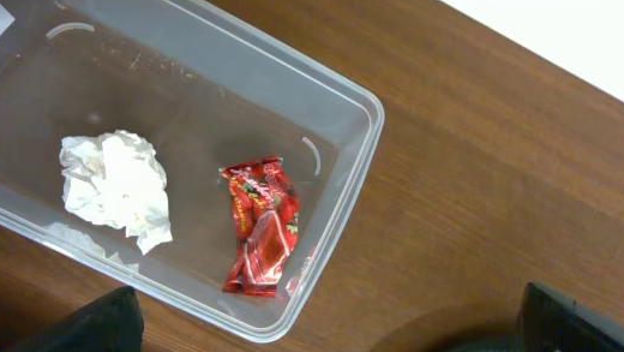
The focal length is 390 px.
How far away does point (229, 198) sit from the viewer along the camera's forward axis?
1.150 feet

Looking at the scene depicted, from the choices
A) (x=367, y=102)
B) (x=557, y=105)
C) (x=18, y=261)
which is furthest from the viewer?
(x=557, y=105)

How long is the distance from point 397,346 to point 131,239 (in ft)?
0.800

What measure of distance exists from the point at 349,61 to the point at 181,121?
177 mm

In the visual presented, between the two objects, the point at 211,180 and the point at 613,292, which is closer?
the point at 211,180

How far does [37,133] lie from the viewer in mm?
338

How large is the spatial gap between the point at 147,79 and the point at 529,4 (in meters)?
0.394

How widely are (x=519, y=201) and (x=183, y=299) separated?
1.094 feet

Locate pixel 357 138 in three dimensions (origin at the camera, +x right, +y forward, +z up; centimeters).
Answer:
(3.5, 30.1, 2.9)

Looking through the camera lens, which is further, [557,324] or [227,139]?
[227,139]

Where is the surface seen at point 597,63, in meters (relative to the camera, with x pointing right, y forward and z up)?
(0.325, 0.420, 0.129)

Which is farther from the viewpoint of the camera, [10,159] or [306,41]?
[306,41]

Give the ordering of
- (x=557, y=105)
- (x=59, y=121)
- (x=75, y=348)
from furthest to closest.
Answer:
1. (x=557, y=105)
2. (x=59, y=121)
3. (x=75, y=348)

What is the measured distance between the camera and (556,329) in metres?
0.078

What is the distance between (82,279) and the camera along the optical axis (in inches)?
12.57

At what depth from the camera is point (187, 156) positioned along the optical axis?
1.160 feet

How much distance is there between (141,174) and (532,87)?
0.415 m

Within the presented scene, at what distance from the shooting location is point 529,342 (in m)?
0.089

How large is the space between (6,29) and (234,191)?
233 millimetres

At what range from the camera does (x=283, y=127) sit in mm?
373

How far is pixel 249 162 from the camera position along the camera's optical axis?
1.091 feet

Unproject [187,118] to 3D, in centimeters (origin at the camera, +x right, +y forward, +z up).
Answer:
(-11.3, 36.1, 5.3)

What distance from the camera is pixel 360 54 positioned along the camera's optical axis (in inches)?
16.00
